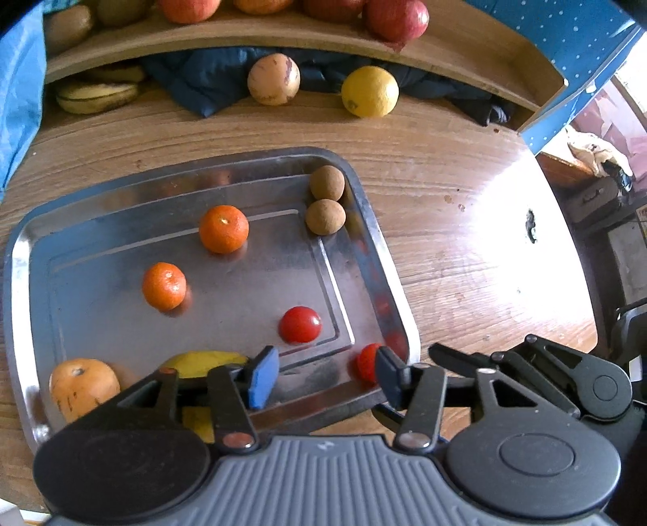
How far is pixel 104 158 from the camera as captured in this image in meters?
0.20

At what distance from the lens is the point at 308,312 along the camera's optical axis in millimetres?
194

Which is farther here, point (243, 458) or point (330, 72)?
point (330, 72)

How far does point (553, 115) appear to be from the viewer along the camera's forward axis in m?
0.40

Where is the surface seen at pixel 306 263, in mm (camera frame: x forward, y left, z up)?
(217, 14, 13)

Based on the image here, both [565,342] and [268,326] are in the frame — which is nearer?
[268,326]

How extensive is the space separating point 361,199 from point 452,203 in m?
0.11

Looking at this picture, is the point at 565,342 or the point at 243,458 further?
the point at 565,342

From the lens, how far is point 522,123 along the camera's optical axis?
1.186 feet

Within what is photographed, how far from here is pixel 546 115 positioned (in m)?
0.40

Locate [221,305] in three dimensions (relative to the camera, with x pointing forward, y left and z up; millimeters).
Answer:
(192, 70, -17)

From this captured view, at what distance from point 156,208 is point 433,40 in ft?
1.25

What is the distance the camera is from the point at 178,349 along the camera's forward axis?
0.18m

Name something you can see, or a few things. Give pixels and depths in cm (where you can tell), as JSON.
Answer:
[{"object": "dark blue cloth", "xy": [210, 81], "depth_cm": 21.9}, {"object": "steel tray", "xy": [24, 259]}, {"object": "orange-tan fruit", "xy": [83, 387], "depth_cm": 11.6}, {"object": "lemon", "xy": [370, 97], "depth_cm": 24.1}, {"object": "tan round fruit", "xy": [274, 80], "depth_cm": 21.9}]

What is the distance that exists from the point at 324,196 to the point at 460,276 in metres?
0.14

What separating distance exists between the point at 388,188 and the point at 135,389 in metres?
0.25

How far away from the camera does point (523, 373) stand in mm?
140

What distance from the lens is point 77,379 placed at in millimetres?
116
